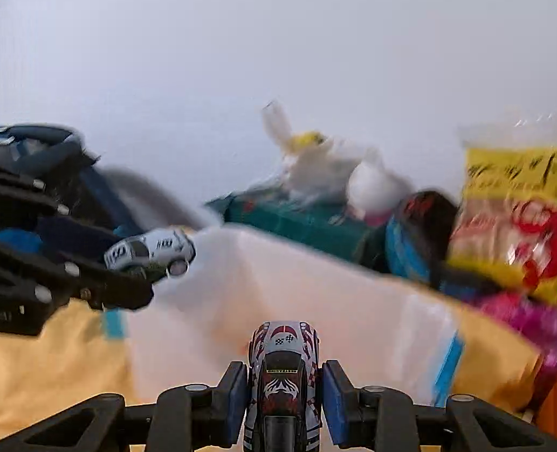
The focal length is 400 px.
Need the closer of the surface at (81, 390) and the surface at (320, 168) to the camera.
surface at (81, 390)
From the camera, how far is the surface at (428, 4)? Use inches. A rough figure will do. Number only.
23
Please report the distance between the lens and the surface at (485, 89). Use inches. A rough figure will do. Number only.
23
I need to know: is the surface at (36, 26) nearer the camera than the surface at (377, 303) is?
no
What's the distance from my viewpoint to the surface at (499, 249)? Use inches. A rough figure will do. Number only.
19
